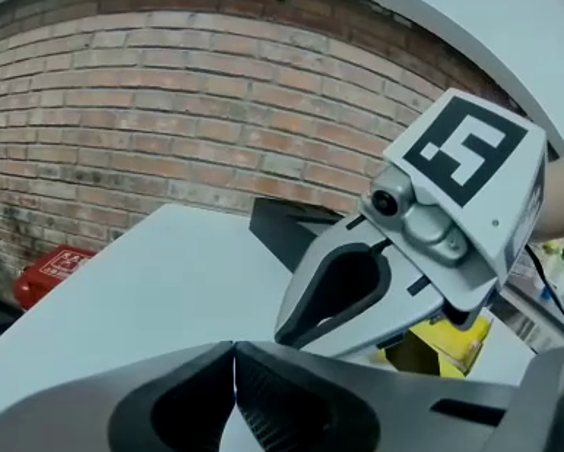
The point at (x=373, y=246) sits 14.9 centimeters from the camera.
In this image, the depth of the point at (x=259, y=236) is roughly 47.1 centimeters.
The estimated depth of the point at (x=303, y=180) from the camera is 61.9 centimeters.
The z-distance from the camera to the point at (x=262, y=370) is 8.3 centimeters.
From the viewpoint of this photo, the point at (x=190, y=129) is 52.1 centimeters away.
